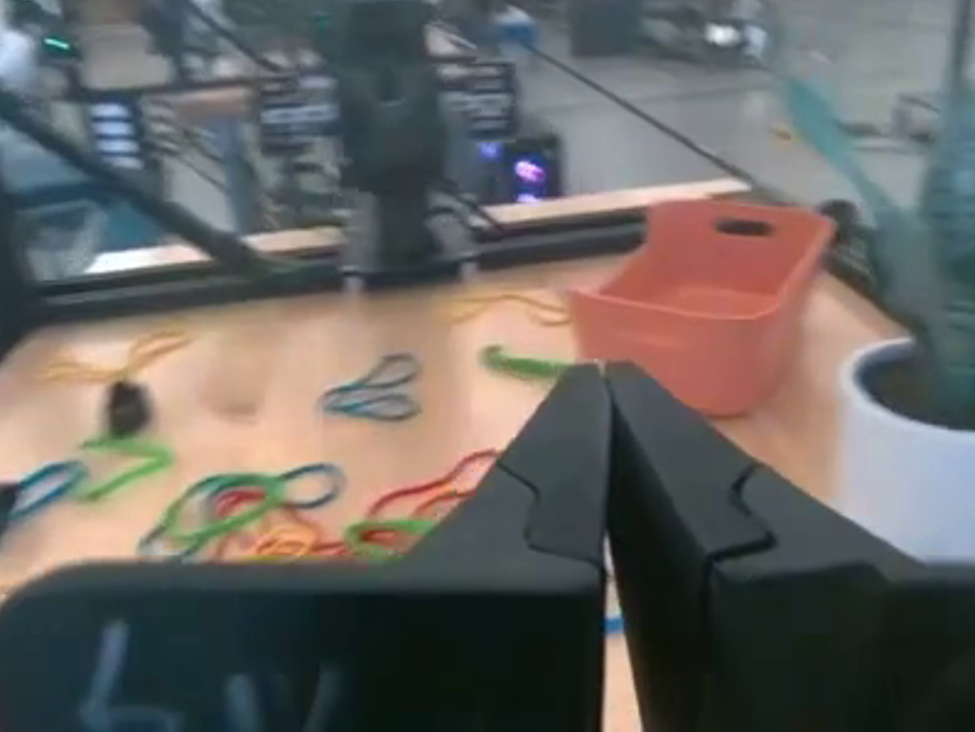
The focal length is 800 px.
From the fingertips, the distance to the white pot at 944,487 comes to 34 cm.
